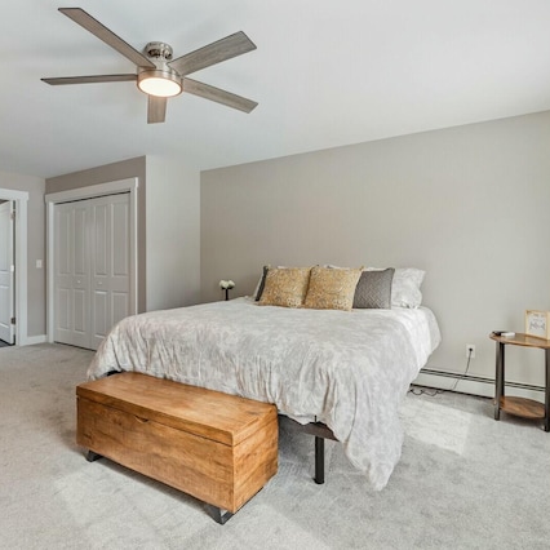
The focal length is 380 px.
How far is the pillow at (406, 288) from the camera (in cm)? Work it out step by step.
Edge pixels: (408, 267), (408, 308)
Real size ≈ 34.3 cm
Size in the image = 308 − 267 = 41 px
Depth = focal length × real size / size in the image = 380 × 34.3 / 41 = 317.9 cm
